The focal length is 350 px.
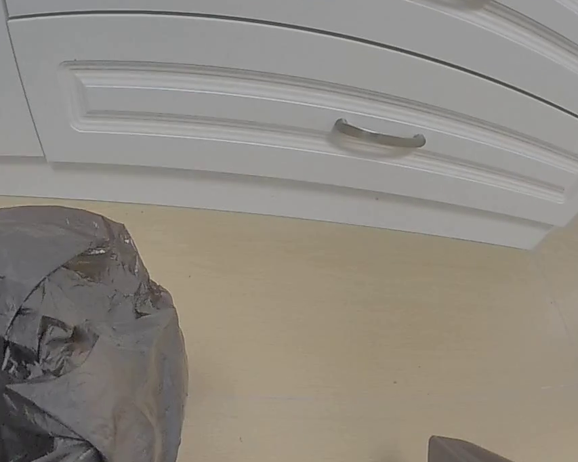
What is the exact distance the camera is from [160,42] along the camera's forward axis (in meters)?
0.303

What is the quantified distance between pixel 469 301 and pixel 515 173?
0.192 meters

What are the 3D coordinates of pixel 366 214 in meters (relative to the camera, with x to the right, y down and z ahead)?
(0.113, -0.025, 0.509)

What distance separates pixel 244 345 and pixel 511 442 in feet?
1.153

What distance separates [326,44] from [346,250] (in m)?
0.273

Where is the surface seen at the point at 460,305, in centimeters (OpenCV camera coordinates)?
(24.8, 10.2, 47.3)

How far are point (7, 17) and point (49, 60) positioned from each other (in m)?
0.063

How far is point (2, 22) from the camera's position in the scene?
25.4 centimetres

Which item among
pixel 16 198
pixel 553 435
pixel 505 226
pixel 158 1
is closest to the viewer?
pixel 158 1

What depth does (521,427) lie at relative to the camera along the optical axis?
0.361 metres

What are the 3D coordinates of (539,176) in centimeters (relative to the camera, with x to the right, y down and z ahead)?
(35.4, -8.3, 44.3)

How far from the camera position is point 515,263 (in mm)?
565

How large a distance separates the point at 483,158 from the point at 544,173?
11.1cm

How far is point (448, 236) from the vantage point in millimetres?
553

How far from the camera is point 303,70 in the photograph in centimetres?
33.7

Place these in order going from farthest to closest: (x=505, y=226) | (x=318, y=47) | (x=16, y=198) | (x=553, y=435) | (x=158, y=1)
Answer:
(x=505, y=226), (x=16, y=198), (x=553, y=435), (x=318, y=47), (x=158, y=1)

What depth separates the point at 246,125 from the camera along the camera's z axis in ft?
1.257

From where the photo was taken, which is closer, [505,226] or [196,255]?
[196,255]

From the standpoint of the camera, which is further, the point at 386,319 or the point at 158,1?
the point at 386,319

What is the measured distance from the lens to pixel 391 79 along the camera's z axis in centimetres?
34.7

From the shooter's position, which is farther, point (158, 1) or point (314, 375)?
point (314, 375)

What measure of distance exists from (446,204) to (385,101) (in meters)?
0.203

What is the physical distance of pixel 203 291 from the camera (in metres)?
0.407
